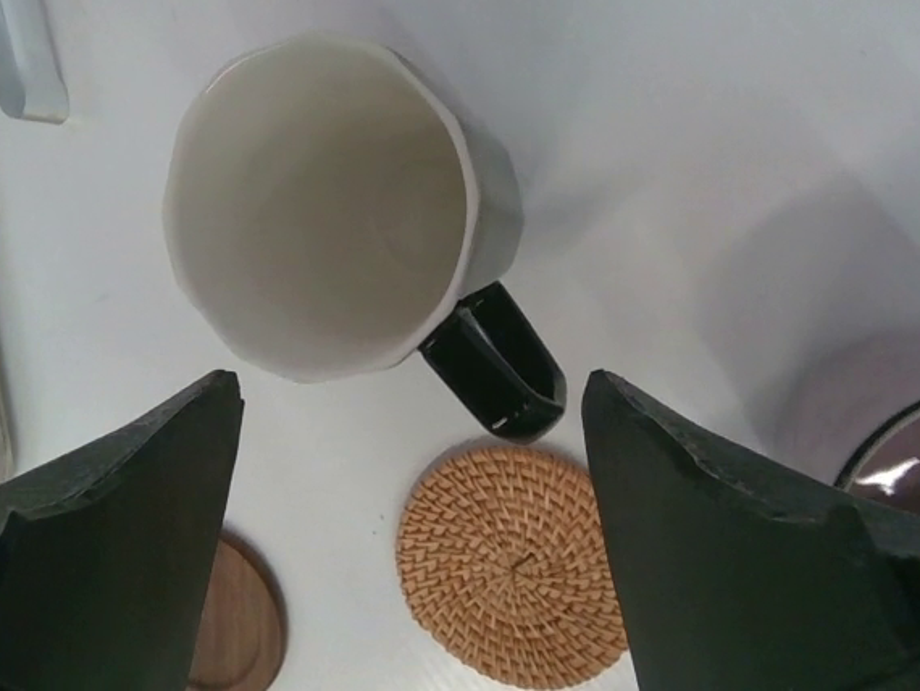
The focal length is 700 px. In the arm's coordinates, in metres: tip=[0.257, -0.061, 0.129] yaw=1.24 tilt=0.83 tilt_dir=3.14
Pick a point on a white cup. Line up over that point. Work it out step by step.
White cup: at (346, 221)
Going straight down, the gripper lands at: (442, 363)
Offset right in the image ≈ -0.058 m
Offset up in the image ≈ 0.033 m
Image right, in the arm's axes = (cos(yaw), sin(yaw)) = (cos(1.24), sin(1.24)) = (0.325, 0.946)
Image up, in the arm's axes = (-sin(yaw), cos(yaw)) = (-0.946, 0.325)
Move = offset right × image right + offset up × image up = -0.058 × (0.325, 0.946) + 0.033 × (-0.946, 0.325) = (-0.050, -0.044) m
Target = tip + move = (0.257, -0.061) + (-0.050, -0.044) = (0.207, -0.105) m
Distance to move = √((-0.050)² + (-0.044)²) = 0.067 m
Lined up to begin with (within 0.02 m)? 0.067 ≥ 0.02, so no
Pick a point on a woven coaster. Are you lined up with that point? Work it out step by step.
Woven coaster: at (507, 586)
Going straight down, the gripper lands at: (442, 363)
Offset right in the image ≈ -0.002 m
Offset up in the image ≈ -0.108 m
Image right, in the arm's axes = (cos(yaw), sin(yaw)) = (cos(1.24), sin(1.24)) = (0.325, 0.946)
Image up, in the arm's axes = (-sin(yaw), cos(yaw)) = (-0.946, 0.325)
Move = offset right × image right + offset up × image up = -0.002 × (0.325, 0.946) + (-0.108) × (-0.946, 0.325) = (0.102, -0.037) m
Target = tip + move = (0.257, -0.061) + (0.102, -0.037) = (0.359, -0.098) m
Distance to move = √(0.102² + (-0.037)²) = 0.109 m
Lined up (within 0.02 m)? 0.109 ≥ 0.02, so no
